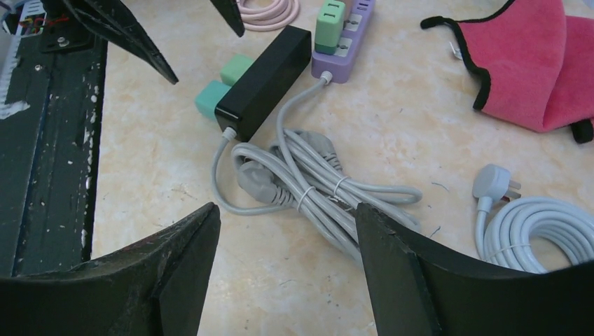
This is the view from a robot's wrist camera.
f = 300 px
If the photo were rotated 180 degrees, which side of the black strip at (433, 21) would the teal plug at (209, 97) be on, right or left? Answer: right
To wedge a folded napkin into the gap between the teal plug and the black strip, which side of the black strip should it go against, from the camera's view: right or left? Answer: left
If this photo were flipped upside down, would the black strip appear above the teal plug? Answer: no
